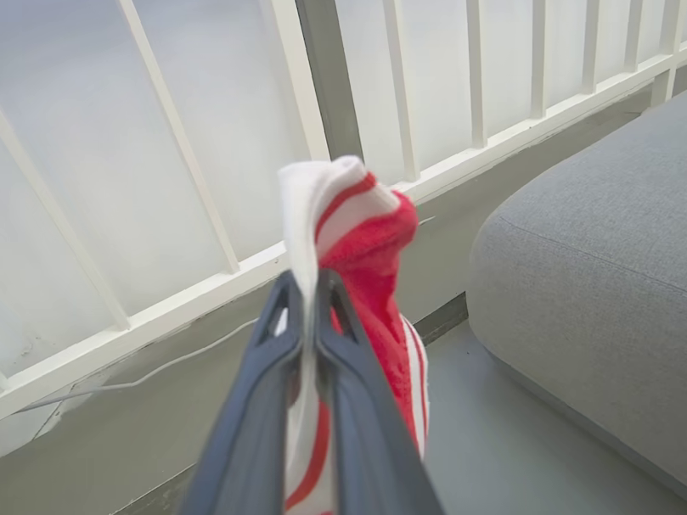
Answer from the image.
What's the range from the camera to the white railing at (176, 307)? A rough figure will do. 0.64 m
Estimate depth: point (27, 97). A rough figure will do. 0.61 m
How much is the distance from the white railing at (176, 307) to point (524, 38)? A rough figure will do. 0.95 m
is point (650, 50) closer than 0.9 m to the camera no
From the camera's viewpoint, is point (524, 38) closer in than point (517, 236)? no
Who's farther from the camera here, point (148, 239) or point (515, 114)? point (515, 114)
Would point (500, 66) be more than 2 m from the camera in this shot? no
